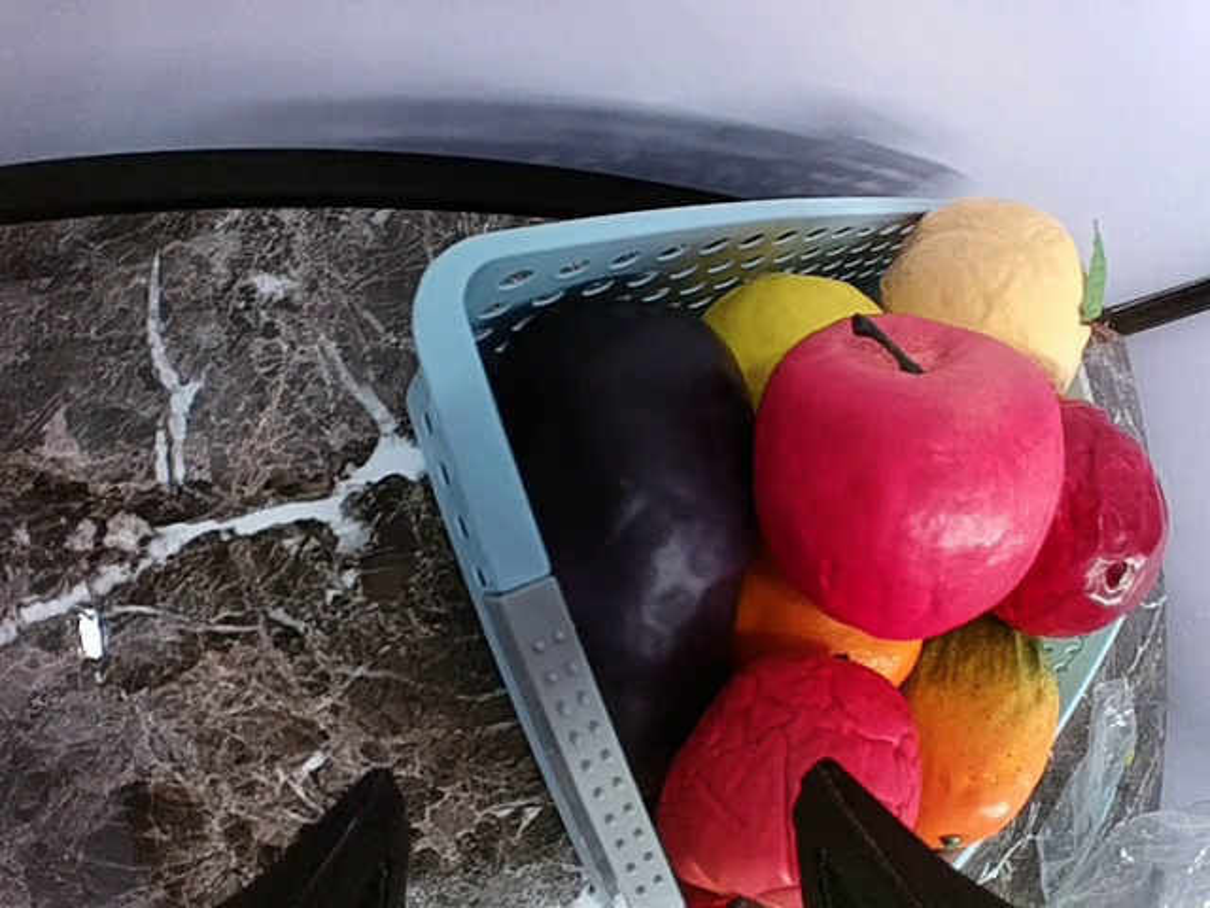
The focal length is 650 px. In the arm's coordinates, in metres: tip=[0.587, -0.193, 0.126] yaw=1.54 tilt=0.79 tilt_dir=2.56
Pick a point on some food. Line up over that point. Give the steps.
Food: at (1093, 572)
Where the gripper would land: (557, 776)
Gap right in the image ≈ 0.132 m
Gap up in the image ≈ 0.030 m
Image right, in the arm's axes = (cos(yaw), sin(yaw)) = (cos(1.54), sin(1.54)) = (0.031, 1.000)
Image up, in the arm's axes = (-sin(yaw), cos(yaw)) = (-1.000, 0.031)
Move = gap right × image right + gap up × image up = 0.132 × (0.031, 1.000) + 0.030 × (-1.000, 0.031) = (-0.026, 0.133) m
Target = tip + move = (0.587, -0.193) + (-0.026, 0.133) = (0.561, -0.060) m
Distance to move = √((-0.026)² + 0.133²) = 0.136 m
Already lined up (within 0.02 m)? 0.136 ≥ 0.02, so no
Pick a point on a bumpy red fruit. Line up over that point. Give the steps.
Bumpy red fruit: at (791, 710)
Where the gripper would land: (557, 776)
Gap right in the image ≈ 0.053 m
Gap up in the image ≈ 0.007 m
Image right, in the arm's axes = (cos(yaw), sin(yaw)) = (cos(1.54), sin(1.54)) = (0.031, 1.000)
Image up, in the arm's axes = (-sin(yaw), cos(yaw)) = (-1.000, 0.031)
Move = gap right × image right + gap up × image up = 0.053 × (0.031, 1.000) + 0.007 × (-1.000, 0.031) = (-0.005, 0.053) m
Target = tip + move = (0.587, -0.193) + (-0.005, 0.053) = (0.582, -0.140) m
Distance to move = √((-0.005)² + 0.053²) = 0.053 m
Already lined up (within 0.02 m)? 0.053 ≥ 0.02, so no
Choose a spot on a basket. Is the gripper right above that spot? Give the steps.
Basket: at (677, 256)
Where the gripper would land: (557, 776)
Gap right in the image ≈ 0.039 m
Gap up in the image ≈ 0.118 m
Image right, in the arm's axes = (cos(yaw), sin(yaw)) = (cos(1.54), sin(1.54)) = (0.031, 1.000)
Image up, in the arm's axes = (-sin(yaw), cos(yaw)) = (-1.000, 0.031)
Move = gap right × image right + gap up × image up = 0.039 × (0.031, 1.000) + 0.118 × (-1.000, 0.031) = (-0.117, 0.043) m
Target = tip + move = (0.587, -0.193) + (-0.117, 0.043) = (0.470, -0.150) m
Distance to move = √((-0.117)² + 0.043²) = 0.125 m
Lined up (within 0.02 m)? 0.125 ≥ 0.02, so no
